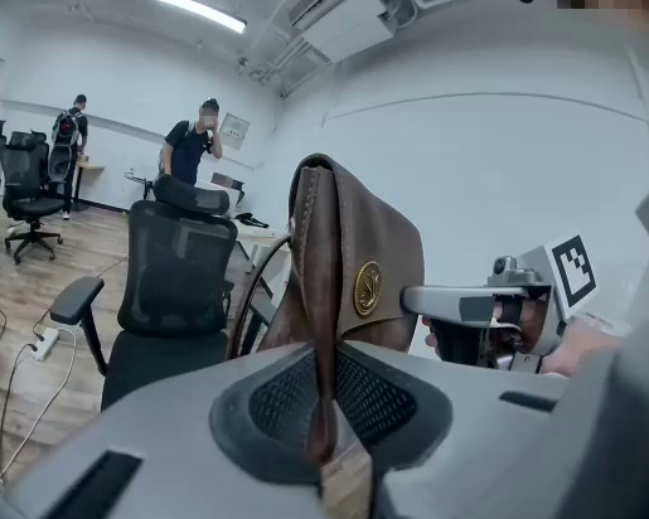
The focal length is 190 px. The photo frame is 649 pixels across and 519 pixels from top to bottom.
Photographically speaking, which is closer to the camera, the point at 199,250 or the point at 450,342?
the point at 450,342

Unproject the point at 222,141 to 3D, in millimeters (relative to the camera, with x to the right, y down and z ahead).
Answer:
(-1760, -2024, 2697)

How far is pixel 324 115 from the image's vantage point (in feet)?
6.08

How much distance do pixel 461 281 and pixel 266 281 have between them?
1882 mm

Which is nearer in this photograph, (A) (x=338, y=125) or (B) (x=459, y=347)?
(B) (x=459, y=347)

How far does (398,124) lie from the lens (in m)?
1.12

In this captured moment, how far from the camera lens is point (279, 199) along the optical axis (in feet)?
7.45

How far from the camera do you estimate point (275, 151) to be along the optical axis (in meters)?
2.71

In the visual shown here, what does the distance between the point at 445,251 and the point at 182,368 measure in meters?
1.22

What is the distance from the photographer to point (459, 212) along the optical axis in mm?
818

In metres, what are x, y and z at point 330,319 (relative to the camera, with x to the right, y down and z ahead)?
(0.003, 0.033, 0.102)

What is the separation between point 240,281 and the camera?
7.076ft

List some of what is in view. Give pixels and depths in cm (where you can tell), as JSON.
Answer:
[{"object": "bag", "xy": [350, 263]}, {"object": "chair", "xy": [175, 290], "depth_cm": 69.8}]

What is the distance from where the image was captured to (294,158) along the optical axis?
2178 mm

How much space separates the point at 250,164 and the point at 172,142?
2059 millimetres

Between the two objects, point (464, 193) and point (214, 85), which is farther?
point (214, 85)

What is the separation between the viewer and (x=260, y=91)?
260.6 centimetres

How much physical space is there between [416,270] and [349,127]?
181.1 cm
